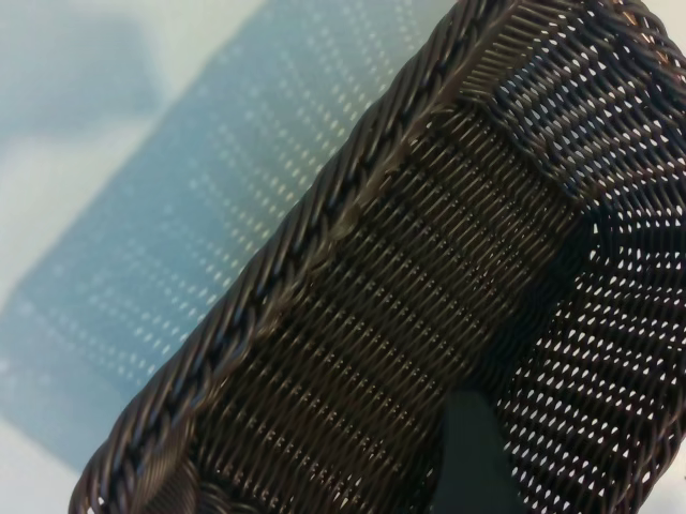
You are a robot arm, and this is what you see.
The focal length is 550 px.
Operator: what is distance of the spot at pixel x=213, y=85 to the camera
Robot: Roughly 243mm
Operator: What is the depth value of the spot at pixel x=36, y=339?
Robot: Roughly 226mm
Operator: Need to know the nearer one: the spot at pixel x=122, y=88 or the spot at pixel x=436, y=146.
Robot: The spot at pixel x=122, y=88
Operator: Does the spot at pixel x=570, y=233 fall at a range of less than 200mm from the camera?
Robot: No
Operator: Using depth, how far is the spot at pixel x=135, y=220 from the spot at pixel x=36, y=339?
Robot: Roughly 62mm
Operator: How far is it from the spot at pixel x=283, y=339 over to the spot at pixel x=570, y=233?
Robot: Roughly 168mm
